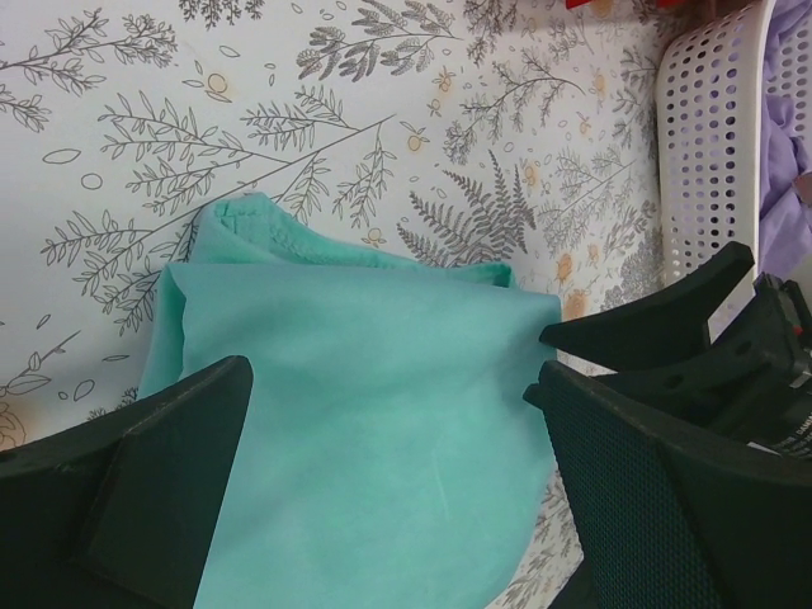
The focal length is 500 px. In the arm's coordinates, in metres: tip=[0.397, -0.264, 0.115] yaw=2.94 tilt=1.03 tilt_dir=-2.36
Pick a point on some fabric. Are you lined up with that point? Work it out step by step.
Fabric: at (393, 463)
Where the gripper would land if lowered vertically: (291, 346)
Gap right in the picture ≈ 0.061 m
Gap up in the picture ≈ -0.066 m
Picture right, in the arm's axes = (cos(yaw), sin(yaw)) = (cos(2.94), sin(2.94)) = (-0.980, 0.200)
Picture up, in the arm's axes = (-sin(yaw), cos(yaw)) = (-0.200, -0.980)
Move = gap right × picture right + gap up × picture up = 0.061 × (-0.980, 0.200) + (-0.066) × (-0.200, -0.980) = (-0.047, 0.077) m
Target = tip + move = (0.397, -0.264) + (-0.047, 0.077) = (0.350, -0.187) m
Length of the move = √((-0.047)² + 0.077²) = 0.090 m
Lined up (within 0.02 m)? 0.090 ≥ 0.02, so no
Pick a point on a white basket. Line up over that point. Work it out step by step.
White basket: at (712, 69)
Where the gripper would land if lowered vertically: (291, 346)
Gap right in the picture ≈ 0.363 m
Gap up in the picture ≈ 0.188 m
Picture right, in the arm's axes = (cos(yaw), sin(yaw)) = (cos(2.94), sin(2.94)) = (-0.980, 0.200)
Picture up, in the arm's axes = (-sin(yaw), cos(yaw)) = (-0.200, -0.980)
Move = gap right × picture right + gap up × picture up = 0.363 × (-0.980, 0.200) + 0.188 × (-0.200, -0.980) = (-0.393, -0.112) m
Target = tip + move = (0.397, -0.264) + (-0.393, -0.112) = (0.004, -0.376) m
Length of the move = √((-0.393)² + (-0.112)²) = 0.409 m
Already lined up (within 0.02 m)? 0.409 ≥ 0.02, so no
